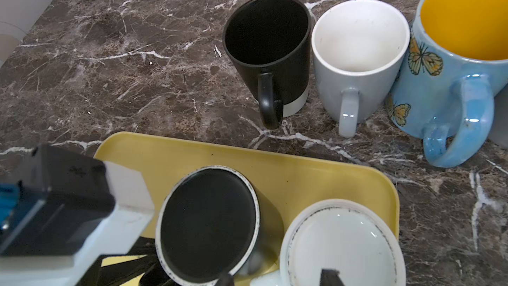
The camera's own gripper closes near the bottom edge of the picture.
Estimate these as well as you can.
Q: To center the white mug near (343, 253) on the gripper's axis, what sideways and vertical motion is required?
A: Shift 0.045 m to the right and 0.041 m down.
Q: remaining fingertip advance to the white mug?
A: Around 0.048 m to go.
